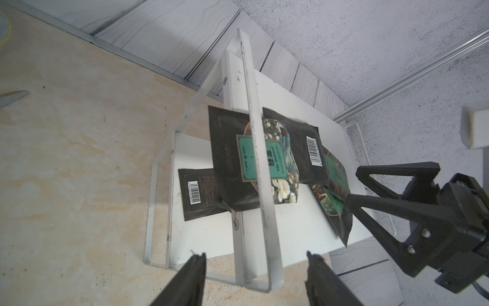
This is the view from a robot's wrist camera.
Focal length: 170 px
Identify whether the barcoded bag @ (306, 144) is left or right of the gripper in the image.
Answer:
Right, judging by the image.
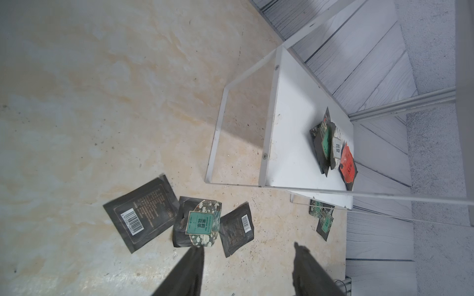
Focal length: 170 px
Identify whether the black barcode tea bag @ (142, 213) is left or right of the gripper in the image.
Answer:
Left, judging by the image.
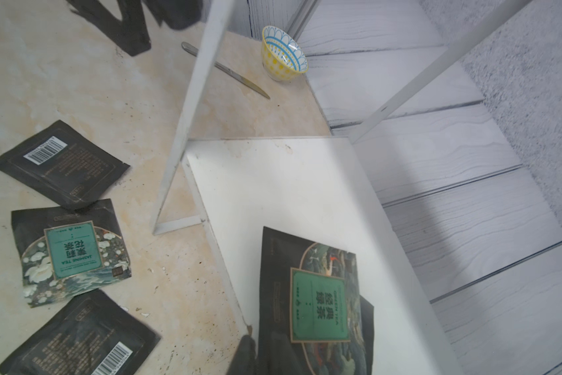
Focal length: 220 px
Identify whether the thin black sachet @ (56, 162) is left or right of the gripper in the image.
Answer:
Left, judging by the image.
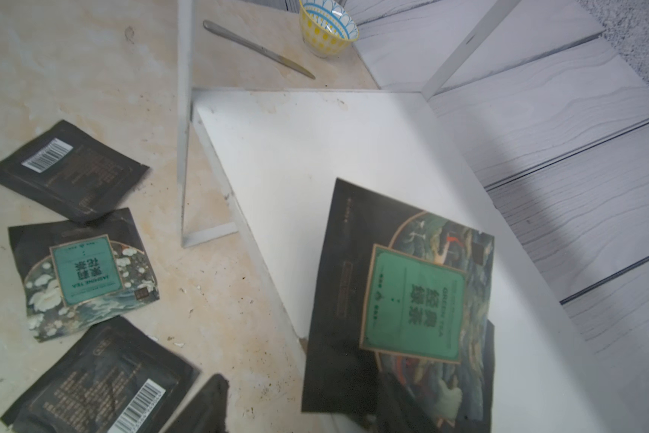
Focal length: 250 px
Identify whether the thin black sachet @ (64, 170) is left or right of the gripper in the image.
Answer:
Left, judging by the image.
